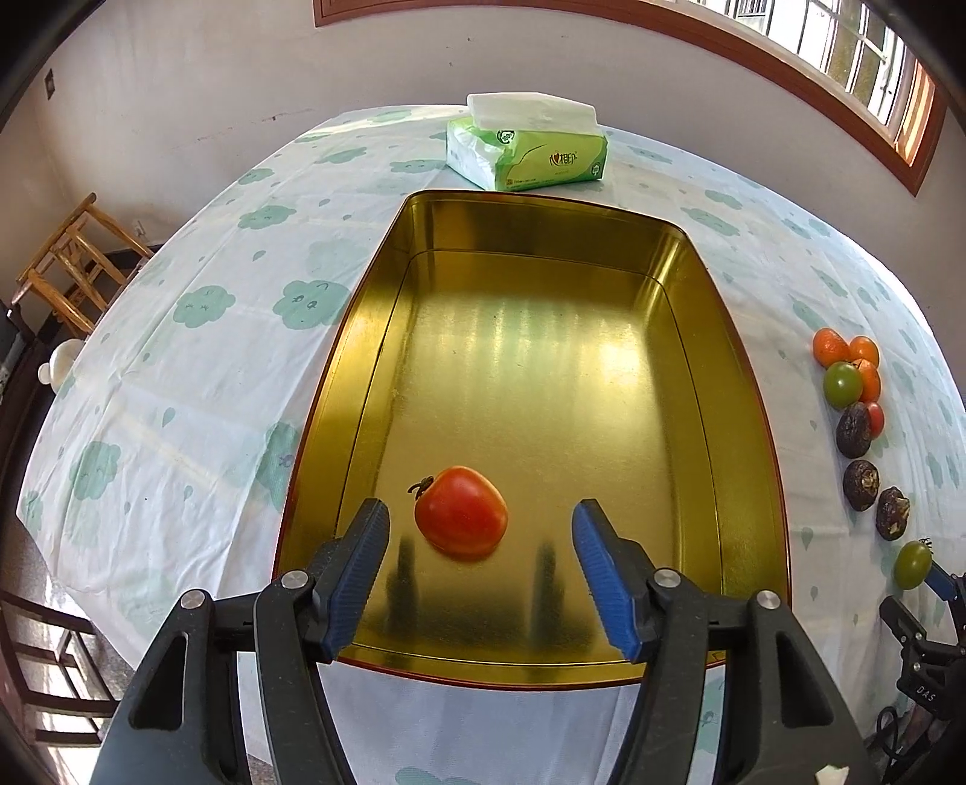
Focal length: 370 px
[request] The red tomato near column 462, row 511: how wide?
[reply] It measures about 1.3 in.
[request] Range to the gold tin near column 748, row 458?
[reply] Somewhere near 5.2 in.
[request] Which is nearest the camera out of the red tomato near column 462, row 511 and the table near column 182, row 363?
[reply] The red tomato is closer.
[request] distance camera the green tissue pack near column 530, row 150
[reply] Close to 10.2 in.
